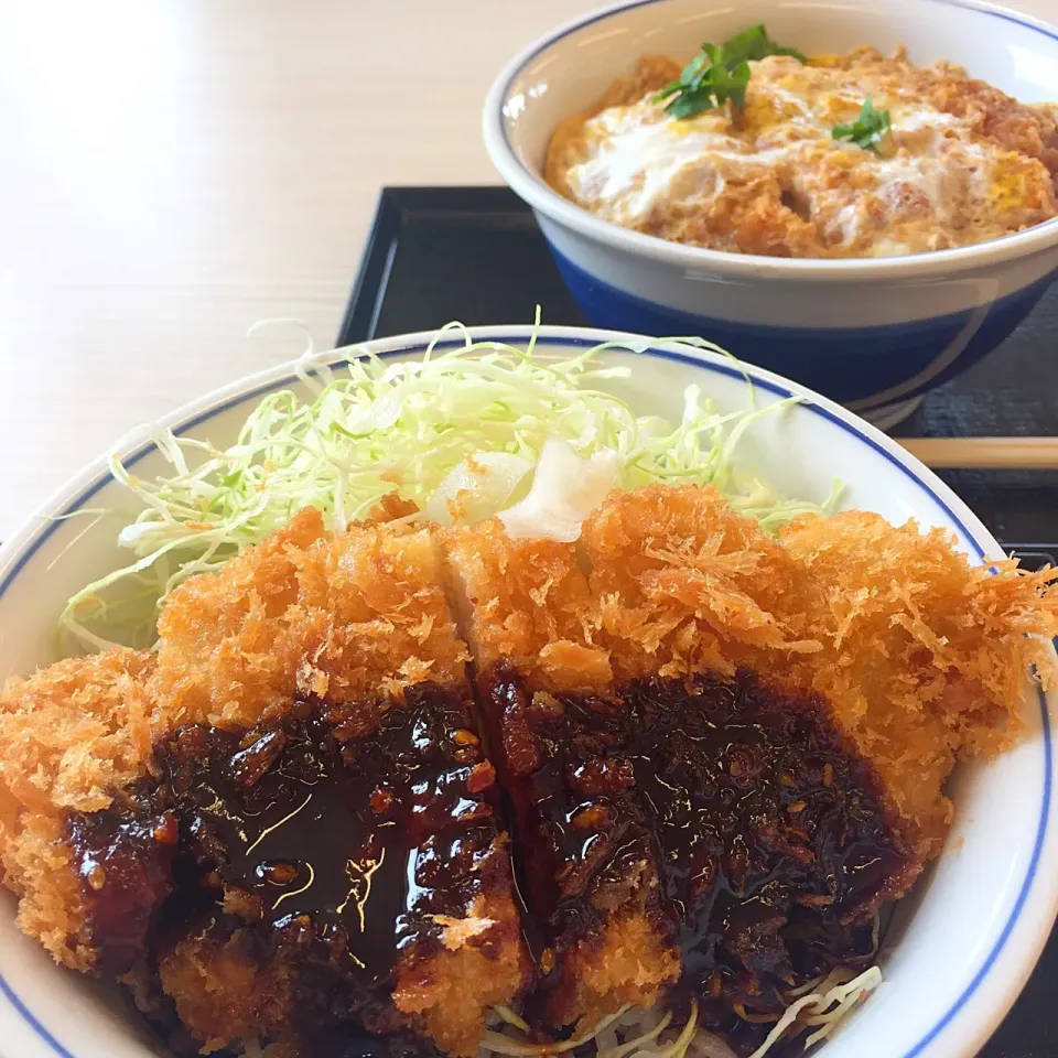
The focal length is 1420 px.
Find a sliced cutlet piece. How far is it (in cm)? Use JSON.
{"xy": [742, 752], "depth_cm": 19.4}
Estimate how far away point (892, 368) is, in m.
0.276
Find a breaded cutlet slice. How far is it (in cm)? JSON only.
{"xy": [564, 780], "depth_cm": 19.2}
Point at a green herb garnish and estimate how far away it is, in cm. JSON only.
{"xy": [721, 73], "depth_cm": 30.9}
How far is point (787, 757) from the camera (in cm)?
19.7
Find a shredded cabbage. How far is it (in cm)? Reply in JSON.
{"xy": [402, 457], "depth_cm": 25.3}
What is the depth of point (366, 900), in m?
0.184
